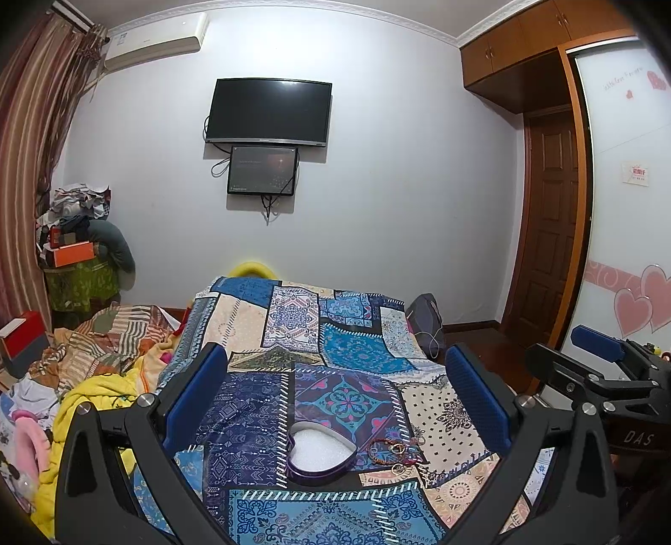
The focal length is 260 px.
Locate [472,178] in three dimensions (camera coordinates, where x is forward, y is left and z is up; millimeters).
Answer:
(1723, -1062, 729)

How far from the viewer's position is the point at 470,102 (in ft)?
5.121

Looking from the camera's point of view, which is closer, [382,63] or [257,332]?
[257,332]

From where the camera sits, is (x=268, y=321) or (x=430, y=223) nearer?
(x=268, y=321)

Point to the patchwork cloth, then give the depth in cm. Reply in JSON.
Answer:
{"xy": [348, 350], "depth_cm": 76.9}

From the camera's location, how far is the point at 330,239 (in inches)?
64.55

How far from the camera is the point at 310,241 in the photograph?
1620 millimetres

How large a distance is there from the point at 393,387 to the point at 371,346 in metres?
0.351

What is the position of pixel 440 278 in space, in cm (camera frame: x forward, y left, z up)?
(187.7, -80.1, -4.4)

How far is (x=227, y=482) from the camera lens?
234 millimetres

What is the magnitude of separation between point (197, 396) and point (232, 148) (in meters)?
1.563

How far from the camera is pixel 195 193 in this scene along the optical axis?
1396mm

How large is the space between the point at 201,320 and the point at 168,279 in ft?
3.567

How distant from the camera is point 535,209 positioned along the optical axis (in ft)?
5.406

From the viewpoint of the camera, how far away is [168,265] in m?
1.460

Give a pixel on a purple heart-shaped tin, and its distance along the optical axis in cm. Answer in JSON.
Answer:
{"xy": [320, 454], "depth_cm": 29.2}

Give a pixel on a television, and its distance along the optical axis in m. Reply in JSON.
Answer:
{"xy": [269, 112], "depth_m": 1.294}

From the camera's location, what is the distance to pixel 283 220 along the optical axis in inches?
61.12

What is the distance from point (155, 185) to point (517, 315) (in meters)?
2.926

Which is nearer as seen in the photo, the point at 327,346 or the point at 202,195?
the point at 327,346
